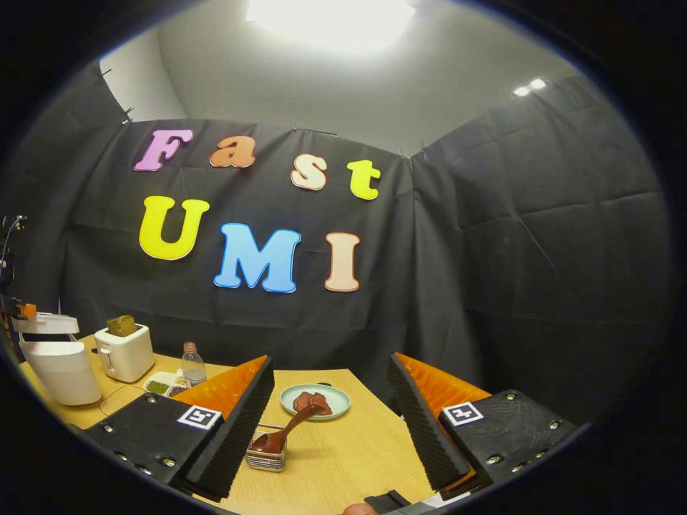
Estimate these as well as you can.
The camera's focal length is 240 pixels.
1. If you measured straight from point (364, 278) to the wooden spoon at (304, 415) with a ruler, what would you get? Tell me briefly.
The estimated distance from the wooden spoon at (304, 415) to point (364, 278) is 33.8 in.
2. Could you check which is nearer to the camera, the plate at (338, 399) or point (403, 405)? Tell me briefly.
Depth-wise, of the plate at (338, 399) and point (403, 405), the nearer is point (403, 405).
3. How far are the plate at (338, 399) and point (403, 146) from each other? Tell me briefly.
The distance of the plate at (338, 399) from point (403, 146) is about 103.7 in.
